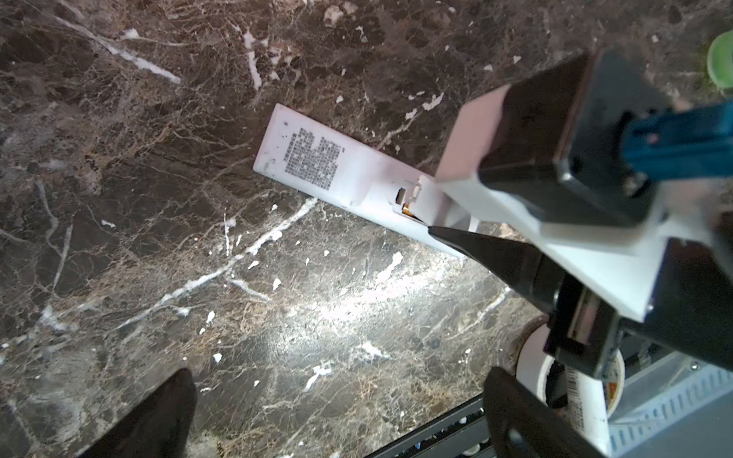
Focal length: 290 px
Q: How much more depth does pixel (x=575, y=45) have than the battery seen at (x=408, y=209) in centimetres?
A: 7.5
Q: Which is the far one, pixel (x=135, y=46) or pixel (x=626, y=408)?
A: pixel (x=626, y=408)
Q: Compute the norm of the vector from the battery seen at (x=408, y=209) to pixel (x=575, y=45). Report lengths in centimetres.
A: 22.7
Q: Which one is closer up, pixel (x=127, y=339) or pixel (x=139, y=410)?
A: pixel (x=139, y=410)
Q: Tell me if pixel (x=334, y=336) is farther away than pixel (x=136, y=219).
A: yes
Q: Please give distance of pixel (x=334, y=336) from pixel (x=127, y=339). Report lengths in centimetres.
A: 15.6
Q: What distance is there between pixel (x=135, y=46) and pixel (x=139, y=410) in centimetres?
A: 22.5
